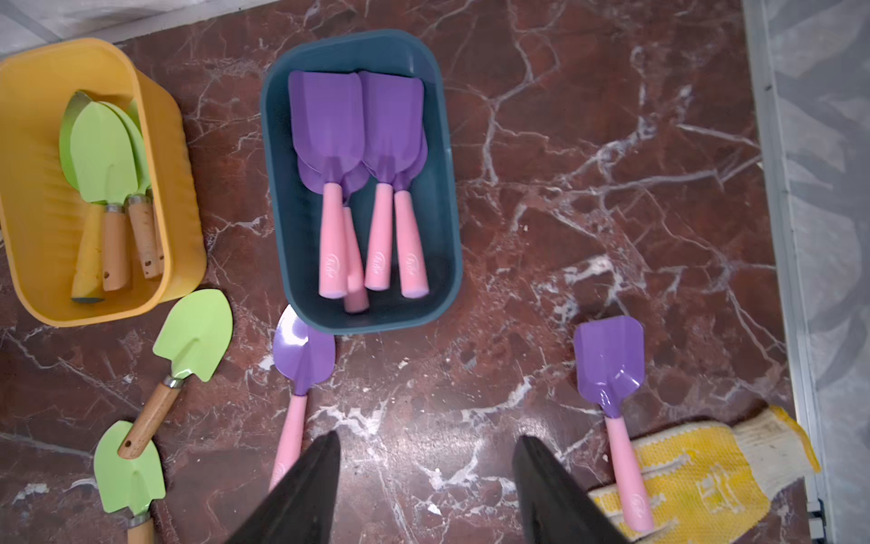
Operator: To find the glove in a copy of this photo flipped top-to-bottom, should you look on the left or right? Format: JSON
Robot: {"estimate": "right"}
Operator: If the glove were slid sideways to the nearer side edge of the photo, which edge would it reach, right or left? Format: JSON
Robot: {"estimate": "right"}
Operator: Turned upside down by a half turn, would the image show the purple shovel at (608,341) in its left half? Format: JSON
Robot: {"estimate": "yes"}
Operator: In the camera's view, which direction should the gripper travel to reach the purple shovel, right or left? Format: JSON
Robot: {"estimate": "right"}
